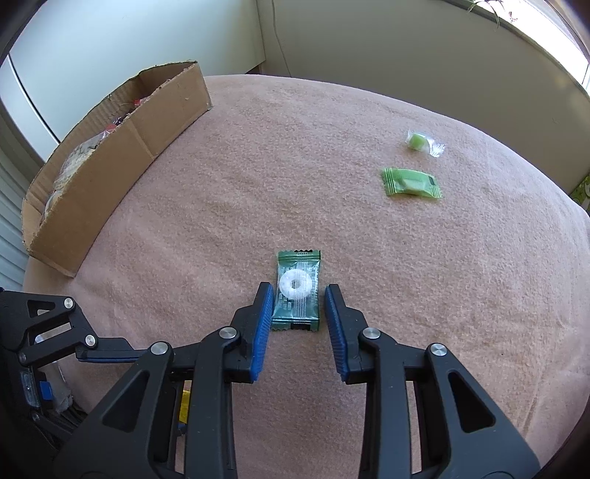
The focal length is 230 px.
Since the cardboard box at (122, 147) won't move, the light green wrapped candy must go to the left in the image to meet it.
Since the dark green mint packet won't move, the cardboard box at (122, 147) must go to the right in the image to meet it.
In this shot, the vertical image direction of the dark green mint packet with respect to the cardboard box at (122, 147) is down.
